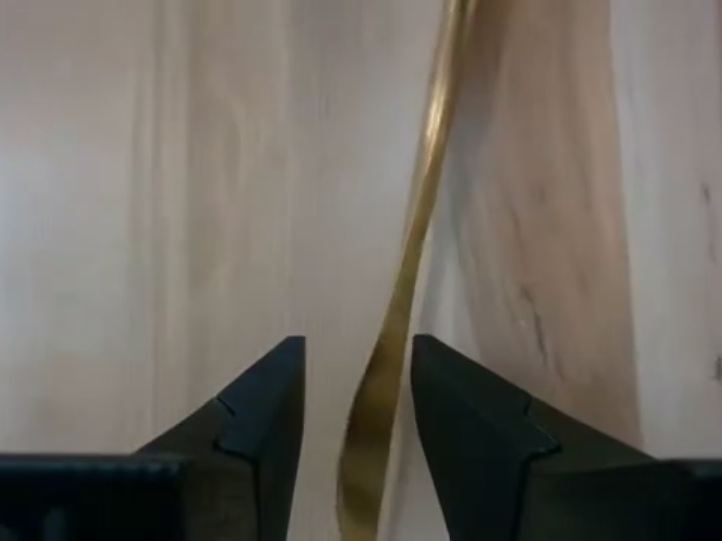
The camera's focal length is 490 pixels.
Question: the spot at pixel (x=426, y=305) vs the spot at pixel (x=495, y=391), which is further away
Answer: spot at pixel (x=426, y=305)

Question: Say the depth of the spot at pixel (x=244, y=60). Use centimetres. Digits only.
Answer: 13.1

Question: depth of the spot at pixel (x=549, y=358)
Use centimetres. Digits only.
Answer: 12.0

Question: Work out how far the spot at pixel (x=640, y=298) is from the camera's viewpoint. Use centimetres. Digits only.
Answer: 12.2

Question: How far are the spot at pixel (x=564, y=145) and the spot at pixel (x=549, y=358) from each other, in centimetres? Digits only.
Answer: 5.3

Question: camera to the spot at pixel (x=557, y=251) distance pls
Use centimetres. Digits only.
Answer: 12.3

